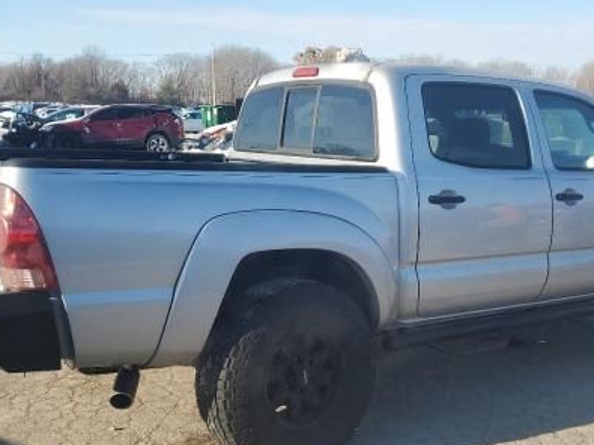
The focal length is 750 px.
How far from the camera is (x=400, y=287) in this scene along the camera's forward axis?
387cm

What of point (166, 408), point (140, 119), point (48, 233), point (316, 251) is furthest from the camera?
point (140, 119)

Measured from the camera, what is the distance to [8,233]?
293 centimetres

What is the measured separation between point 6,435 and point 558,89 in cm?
386

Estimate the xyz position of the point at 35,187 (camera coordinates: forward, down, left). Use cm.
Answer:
(293, -13, 99)

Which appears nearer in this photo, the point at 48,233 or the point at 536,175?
the point at 48,233

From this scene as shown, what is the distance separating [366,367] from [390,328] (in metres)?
0.38

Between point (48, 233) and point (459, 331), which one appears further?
point (459, 331)

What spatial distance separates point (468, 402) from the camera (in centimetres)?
451

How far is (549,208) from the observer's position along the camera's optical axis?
437 centimetres

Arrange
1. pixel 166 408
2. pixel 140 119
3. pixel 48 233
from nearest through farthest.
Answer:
pixel 48 233 < pixel 166 408 < pixel 140 119

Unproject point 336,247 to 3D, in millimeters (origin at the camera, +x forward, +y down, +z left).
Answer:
(3548, 119, -188)

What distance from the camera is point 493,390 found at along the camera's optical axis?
4717 millimetres

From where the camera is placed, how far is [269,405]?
344cm

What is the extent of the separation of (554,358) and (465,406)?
50.9 inches

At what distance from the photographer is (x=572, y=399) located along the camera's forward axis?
15.0ft

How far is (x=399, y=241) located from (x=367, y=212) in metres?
0.26

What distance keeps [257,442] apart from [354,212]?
3.88ft

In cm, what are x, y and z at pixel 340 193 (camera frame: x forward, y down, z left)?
(362, -14, -21)

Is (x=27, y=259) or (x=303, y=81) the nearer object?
(x=27, y=259)

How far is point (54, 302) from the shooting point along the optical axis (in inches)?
119

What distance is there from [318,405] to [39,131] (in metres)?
22.5

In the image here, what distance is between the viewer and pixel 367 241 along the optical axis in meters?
3.65
